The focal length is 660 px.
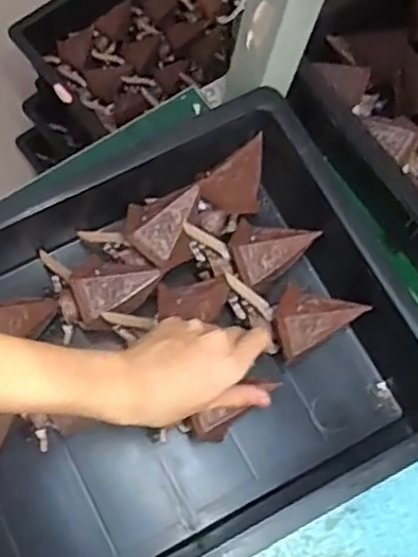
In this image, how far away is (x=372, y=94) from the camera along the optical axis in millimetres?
667

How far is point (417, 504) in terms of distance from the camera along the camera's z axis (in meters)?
0.56

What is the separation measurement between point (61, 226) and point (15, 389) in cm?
21.9

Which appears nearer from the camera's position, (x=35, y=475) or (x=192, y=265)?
(x=35, y=475)

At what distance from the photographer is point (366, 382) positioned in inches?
22.92

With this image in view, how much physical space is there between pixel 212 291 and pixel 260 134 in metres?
0.15

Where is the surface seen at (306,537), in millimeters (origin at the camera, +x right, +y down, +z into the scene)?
(77, 212, 548)

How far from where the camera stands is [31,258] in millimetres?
574

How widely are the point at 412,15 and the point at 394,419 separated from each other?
0.38m

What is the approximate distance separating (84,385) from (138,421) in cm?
5.6

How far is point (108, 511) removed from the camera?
0.53 meters

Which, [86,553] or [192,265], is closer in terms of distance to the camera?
[86,553]

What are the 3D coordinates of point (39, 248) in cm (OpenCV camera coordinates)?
(-15.1, -2.6, 57.2)

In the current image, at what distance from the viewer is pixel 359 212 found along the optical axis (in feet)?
2.00

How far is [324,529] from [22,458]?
0.25 meters

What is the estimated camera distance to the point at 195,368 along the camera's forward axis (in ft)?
1.50

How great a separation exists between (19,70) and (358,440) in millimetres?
1286

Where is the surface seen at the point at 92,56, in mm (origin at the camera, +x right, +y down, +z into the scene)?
(-183, -343, 1009)

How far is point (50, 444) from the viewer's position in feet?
1.74

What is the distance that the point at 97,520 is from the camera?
526 mm
